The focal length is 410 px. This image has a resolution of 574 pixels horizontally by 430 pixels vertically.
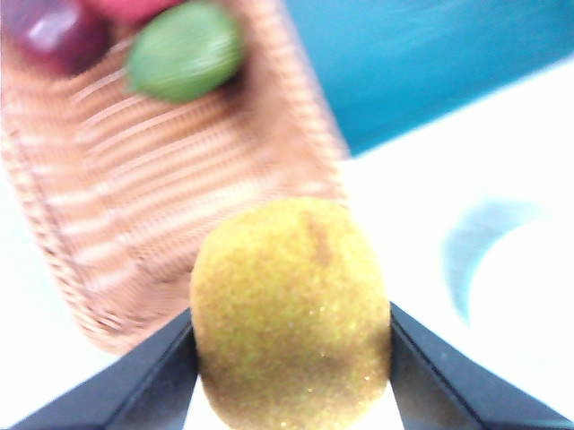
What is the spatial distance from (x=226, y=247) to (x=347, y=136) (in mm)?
247

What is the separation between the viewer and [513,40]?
336mm

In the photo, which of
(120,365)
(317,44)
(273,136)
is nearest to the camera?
(120,365)

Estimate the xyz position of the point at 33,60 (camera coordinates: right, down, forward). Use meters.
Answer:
(-0.171, -0.102, 0.268)

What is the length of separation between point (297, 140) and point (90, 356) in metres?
0.225

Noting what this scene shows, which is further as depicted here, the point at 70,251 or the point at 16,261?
the point at 16,261

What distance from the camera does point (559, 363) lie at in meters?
0.331

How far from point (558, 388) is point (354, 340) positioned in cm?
33.0

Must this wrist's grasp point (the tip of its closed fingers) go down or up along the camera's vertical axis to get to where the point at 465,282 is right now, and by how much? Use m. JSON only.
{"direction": "down", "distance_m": 0.024}

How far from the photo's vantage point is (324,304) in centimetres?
9.1

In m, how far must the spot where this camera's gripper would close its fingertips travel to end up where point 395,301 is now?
0.222

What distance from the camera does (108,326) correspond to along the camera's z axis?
256 mm

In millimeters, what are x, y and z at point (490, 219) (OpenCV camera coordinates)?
(160, 3, 333)

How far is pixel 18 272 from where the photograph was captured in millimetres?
309

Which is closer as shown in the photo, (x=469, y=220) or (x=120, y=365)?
(x=120, y=365)

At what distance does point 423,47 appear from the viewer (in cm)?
33.1

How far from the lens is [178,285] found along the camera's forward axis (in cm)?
29.7

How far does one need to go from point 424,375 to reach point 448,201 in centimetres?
26.7

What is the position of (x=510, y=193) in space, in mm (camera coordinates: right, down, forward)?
(178, -18, 335)

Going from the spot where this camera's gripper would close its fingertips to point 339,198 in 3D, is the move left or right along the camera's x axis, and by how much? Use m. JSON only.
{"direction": "right", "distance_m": 0.028}

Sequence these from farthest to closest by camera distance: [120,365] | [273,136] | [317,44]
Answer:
[317,44], [273,136], [120,365]

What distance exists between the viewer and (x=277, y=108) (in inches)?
11.23

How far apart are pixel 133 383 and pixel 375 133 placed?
284 mm

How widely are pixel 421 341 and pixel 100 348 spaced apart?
223 millimetres

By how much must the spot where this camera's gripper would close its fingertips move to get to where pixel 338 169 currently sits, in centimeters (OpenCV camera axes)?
(2.8, -5.9, 13.7)

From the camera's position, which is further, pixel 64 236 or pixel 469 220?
pixel 469 220

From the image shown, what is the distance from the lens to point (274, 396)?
0.093m
